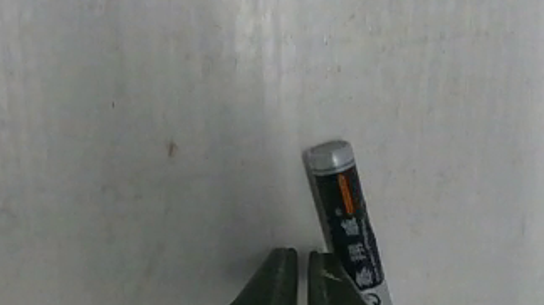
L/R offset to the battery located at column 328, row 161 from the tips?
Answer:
6 mm to the right.
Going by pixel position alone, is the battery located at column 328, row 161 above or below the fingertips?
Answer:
Above.
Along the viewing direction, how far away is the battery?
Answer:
~141 mm.
